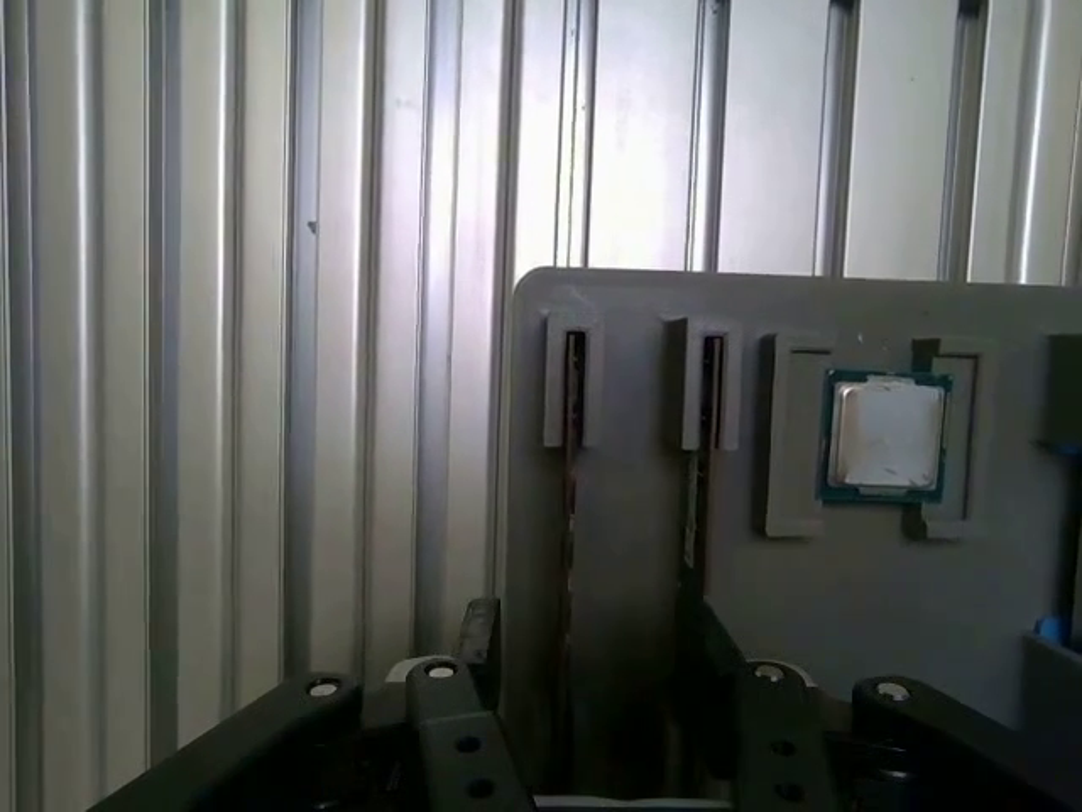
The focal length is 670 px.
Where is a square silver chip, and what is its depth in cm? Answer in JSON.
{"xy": [888, 418], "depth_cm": 18.5}
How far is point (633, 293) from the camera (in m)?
0.19
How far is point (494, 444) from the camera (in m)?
0.20
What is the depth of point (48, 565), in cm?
19.8
